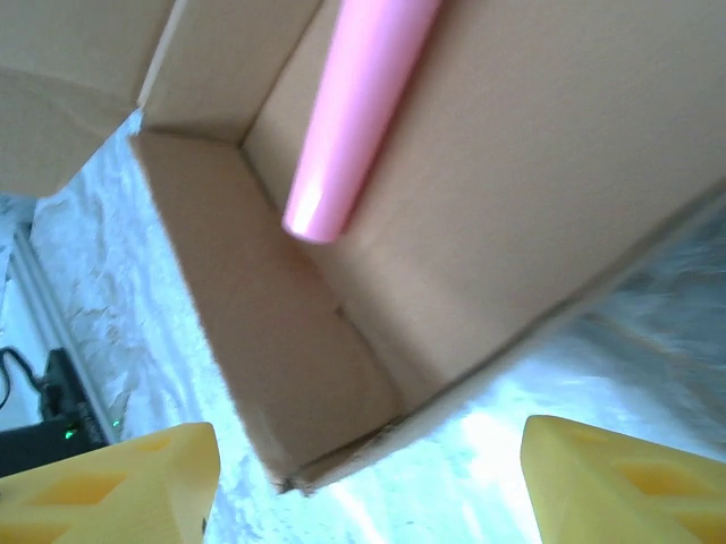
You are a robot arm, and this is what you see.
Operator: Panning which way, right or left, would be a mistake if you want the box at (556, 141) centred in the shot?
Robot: left
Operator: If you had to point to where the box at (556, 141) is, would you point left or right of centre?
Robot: right
